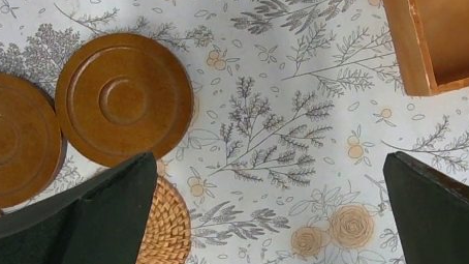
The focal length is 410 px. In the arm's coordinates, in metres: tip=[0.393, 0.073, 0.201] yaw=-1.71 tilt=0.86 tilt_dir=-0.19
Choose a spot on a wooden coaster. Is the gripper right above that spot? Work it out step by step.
Wooden coaster: at (125, 92)
Going straight down, the gripper lands at: (261, 129)
Gap right in the picture ~ -0.110 m
Gap up in the picture ~ 0.031 m
Picture right, in the arm's axes = (cos(yaw), sin(yaw)) = (cos(-1.71), sin(-1.71)) = (-0.139, -0.990)
Picture up, in the arm's axes = (-sin(yaw), cos(yaw)) = (0.990, -0.139)
Move = gap right * picture right + gap up * picture up = -0.110 * (-0.139, -0.990) + 0.031 * (0.990, -0.139) = (0.046, 0.105) m
New position = tip + move = (0.393, 0.073) + (0.046, 0.105) = (0.439, 0.178) m
Distance to move = sqrt(0.046**2 + 0.105**2) = 0.115 m
Lined up (within 0.02 m)? 0.115 >= 0.02, so no
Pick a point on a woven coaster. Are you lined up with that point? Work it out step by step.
Woven coaster: at (163, 253)
Going straight down, the gripper lands at: (261, 129)
Gap right in the picture ~ -0.083 m
Gap up in the picture ~ -0.102 m
Picture right, in the arm's axes = (cos(yaw), sin(yaw)) = (cos(-1.71), sin(-1.71)) = (-0.139, -0.990)
Picture up, in the arm's axes = (-sin(yaw), cos(yaw)) = (0.990, -0.139)
Move = gap right * picture right + gap up * picture up = -0.083 * (-0.139, -0.990) + (-0.102) * (0.990, -0.139) = (-0.089, 0.096) m
New position = tip + move = (0.393, 0.073) + (-0.089, 0.096) = (0.304, 0.169) m
Distance to move = sqrt((-0.089)**2 + 0.096**2) = 0.131 m
Lined up (within 0.02 m)? 0.131 >= 0.02, so no
